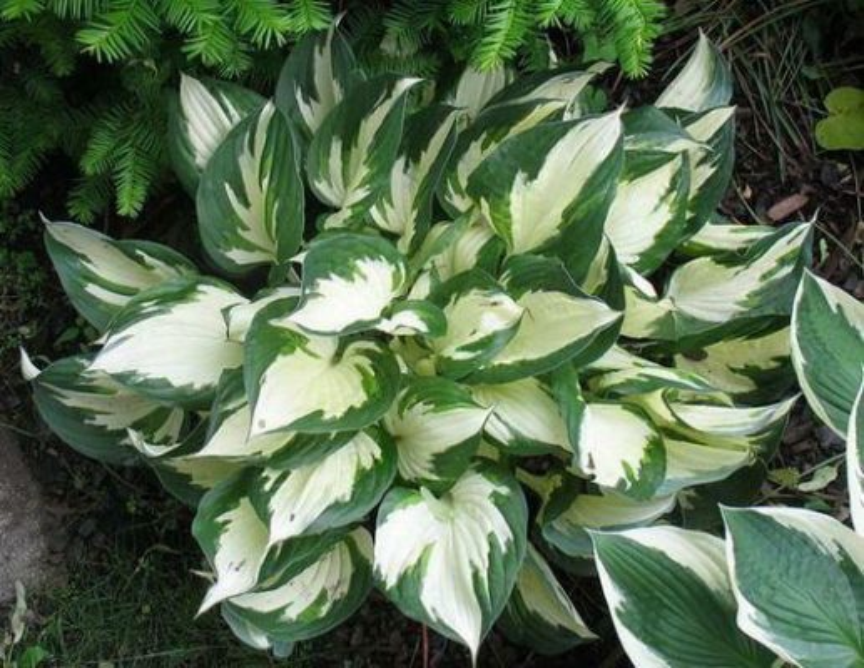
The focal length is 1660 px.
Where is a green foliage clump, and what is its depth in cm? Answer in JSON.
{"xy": [438, 343], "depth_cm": 124.5}
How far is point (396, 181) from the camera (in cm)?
129.6
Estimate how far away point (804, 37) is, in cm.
154.2
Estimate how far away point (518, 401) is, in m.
1.260
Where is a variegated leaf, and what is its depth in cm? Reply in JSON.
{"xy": [453, 551], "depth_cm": 122.0}
